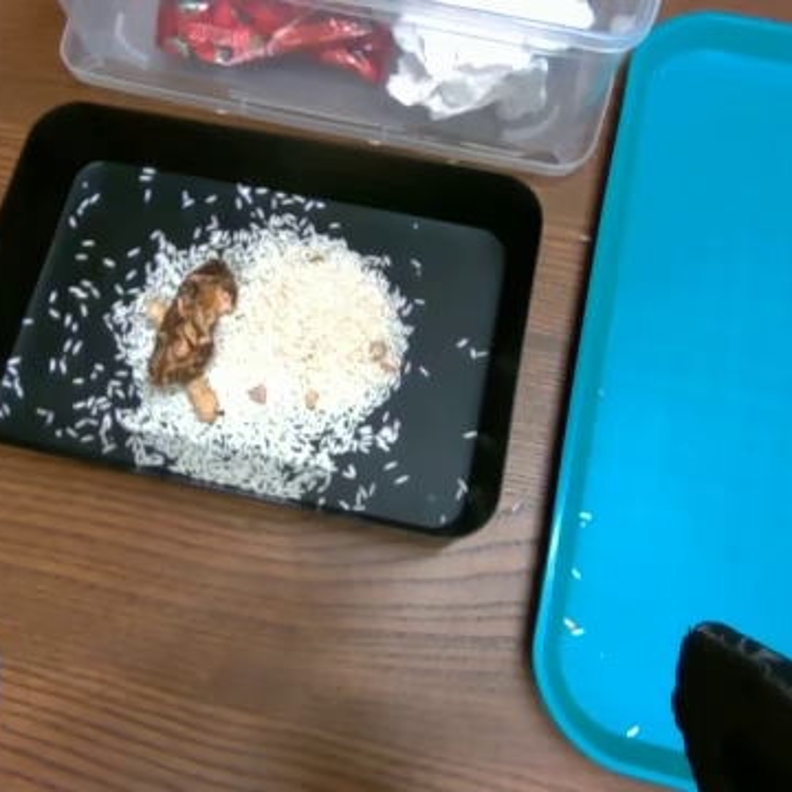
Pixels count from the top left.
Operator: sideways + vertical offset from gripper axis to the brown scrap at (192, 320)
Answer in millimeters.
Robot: left: 74, down: 52
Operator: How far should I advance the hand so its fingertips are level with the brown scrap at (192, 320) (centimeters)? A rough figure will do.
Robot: 27
